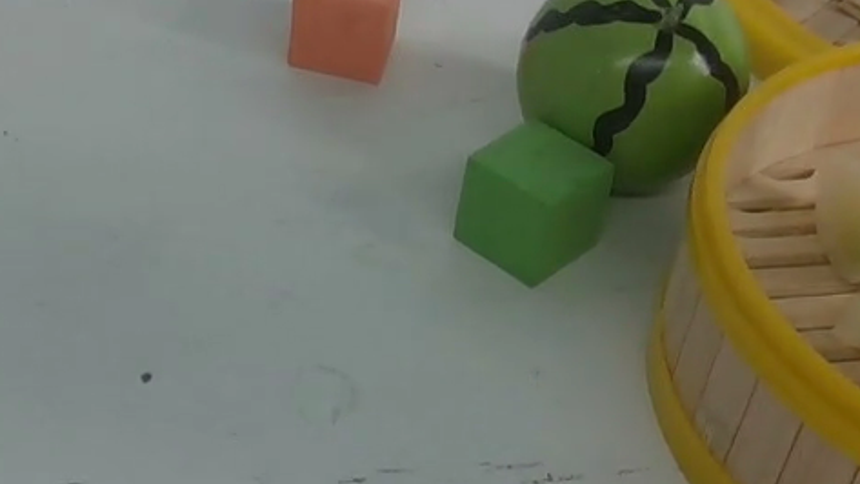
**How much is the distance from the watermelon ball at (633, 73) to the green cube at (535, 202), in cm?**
Approximately 5.5 cm

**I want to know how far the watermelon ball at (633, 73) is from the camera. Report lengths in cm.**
Approximately 52.2 cm

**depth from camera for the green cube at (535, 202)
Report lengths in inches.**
Approximately 20.1 in

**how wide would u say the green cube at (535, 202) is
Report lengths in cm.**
Approximately 5.2 cm

